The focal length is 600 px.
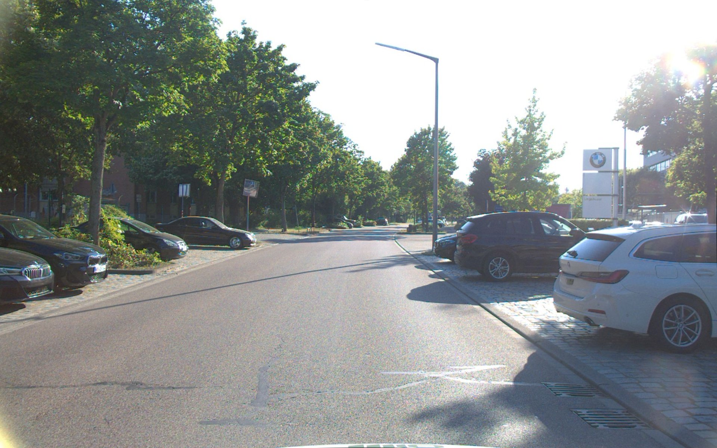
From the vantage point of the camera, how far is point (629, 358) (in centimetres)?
668

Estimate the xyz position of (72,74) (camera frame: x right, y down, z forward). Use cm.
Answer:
(-707, -337, 1462)

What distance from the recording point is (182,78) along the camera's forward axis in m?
17.9

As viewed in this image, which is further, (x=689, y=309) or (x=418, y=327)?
(x=418, y=327)

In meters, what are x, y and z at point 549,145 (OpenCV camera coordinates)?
(12.73, -4.92, 41.43)

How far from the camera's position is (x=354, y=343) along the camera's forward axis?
7539 mm

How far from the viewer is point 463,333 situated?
8.27 metres

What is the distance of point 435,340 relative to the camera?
7842 mm

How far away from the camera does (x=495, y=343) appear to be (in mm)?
7581

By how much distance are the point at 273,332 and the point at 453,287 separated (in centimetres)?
626

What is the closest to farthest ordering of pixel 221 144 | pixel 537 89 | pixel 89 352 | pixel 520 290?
pixel 89 352 < pixel 520 290 < pixel 221 144 < pixel 537 89

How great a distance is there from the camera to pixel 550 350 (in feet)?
24.0

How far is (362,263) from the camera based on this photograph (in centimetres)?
1996

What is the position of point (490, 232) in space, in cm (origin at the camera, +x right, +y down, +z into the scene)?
(317, 28, 1518)

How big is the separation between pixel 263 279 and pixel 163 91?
784 centimetres

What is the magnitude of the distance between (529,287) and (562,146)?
96.4 feet

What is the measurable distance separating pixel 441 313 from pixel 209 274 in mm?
9193

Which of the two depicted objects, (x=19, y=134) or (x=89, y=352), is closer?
(x=89, y=352)

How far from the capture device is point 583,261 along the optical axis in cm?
758

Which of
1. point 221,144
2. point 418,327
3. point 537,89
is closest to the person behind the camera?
point 418,327

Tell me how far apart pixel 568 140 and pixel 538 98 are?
11.1 ft

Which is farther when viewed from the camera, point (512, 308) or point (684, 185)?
point (684, 185)

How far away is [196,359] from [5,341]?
131 inches
